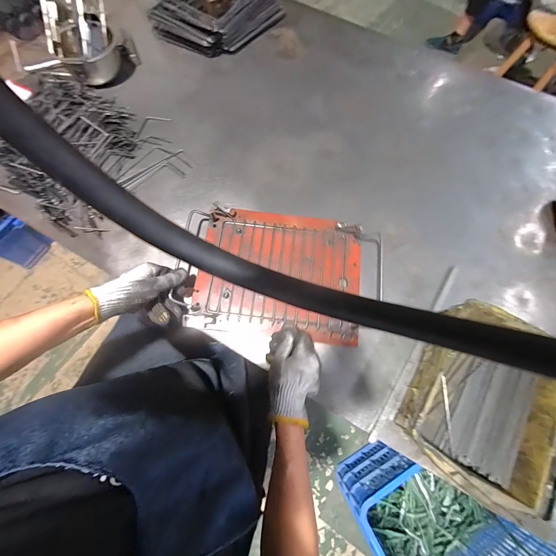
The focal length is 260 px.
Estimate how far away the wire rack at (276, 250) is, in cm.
48.2
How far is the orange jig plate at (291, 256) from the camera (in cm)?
48.6
